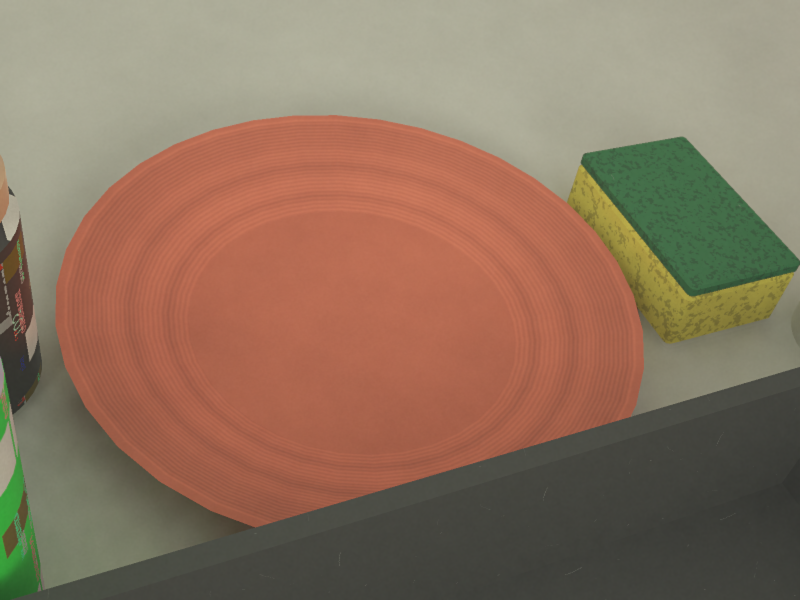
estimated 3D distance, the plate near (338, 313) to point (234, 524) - 0.110m.
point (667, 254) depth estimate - 0.456m.
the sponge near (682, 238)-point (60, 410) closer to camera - Point (60, 410).
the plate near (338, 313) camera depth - 0.450m.
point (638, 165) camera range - 0.498m.
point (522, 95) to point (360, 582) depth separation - 0.266m.
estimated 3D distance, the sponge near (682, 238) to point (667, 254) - 0.015m.
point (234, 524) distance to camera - 0.376m.
